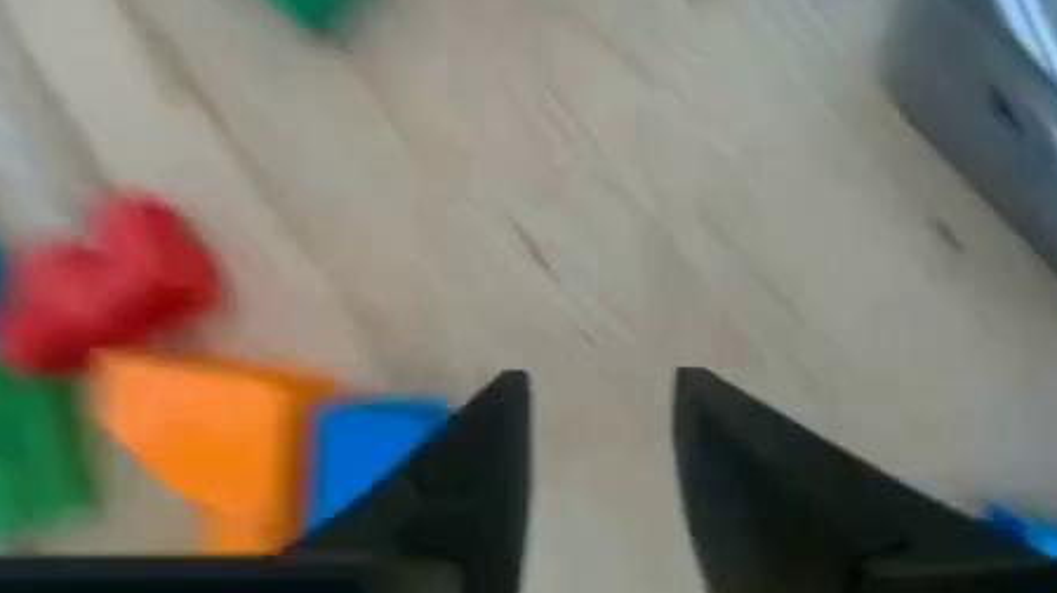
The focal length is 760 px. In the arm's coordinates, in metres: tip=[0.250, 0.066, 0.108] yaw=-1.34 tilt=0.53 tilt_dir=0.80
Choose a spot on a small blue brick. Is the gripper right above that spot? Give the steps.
Small blue brick: pixel (373, 431)
Spot straight below the gripper: (679, 364)
Offset right in the picture ≈ -0.077 m
Offset up in the picture ≈ -0.018 m
Picture right, in the arm's axes = (cos(yaw), sin(yaw)) = (cos(-1.34), sin(-1.34)) = (0.229, -0.973)
Picture up, in the arm's axes = (-sin(yaw), cos(yaw)) = (0.973, 0.229)
Move = offset right × picture right + offset up × picture up = -0.077 × (0.229, -0.973) + (-0.018) × (0.973, 0.229) = (-0.035, 0.071) m
New position = tip + move = (0.250, 0.066) + (-0.035, 0.071) = (0.215, 0.137) m
Length of the move = √((-0.035)² + 0.071²) = 0.079 m
Lined up (within 0.02 m)? 0.079 ≥ 0.02, so no
